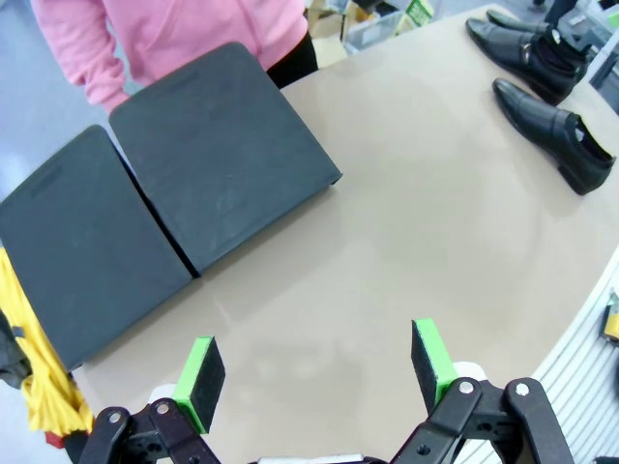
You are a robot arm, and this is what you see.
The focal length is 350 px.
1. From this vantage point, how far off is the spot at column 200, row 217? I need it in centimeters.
39.9 cm
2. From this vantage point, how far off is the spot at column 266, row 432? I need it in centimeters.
38.8 cm
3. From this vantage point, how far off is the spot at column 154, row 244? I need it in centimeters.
38.5 cm
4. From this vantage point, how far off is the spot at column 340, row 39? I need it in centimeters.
151.9 cm
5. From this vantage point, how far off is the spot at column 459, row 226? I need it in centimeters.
48.1 cm
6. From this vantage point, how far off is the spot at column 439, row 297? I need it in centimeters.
44.7 cm
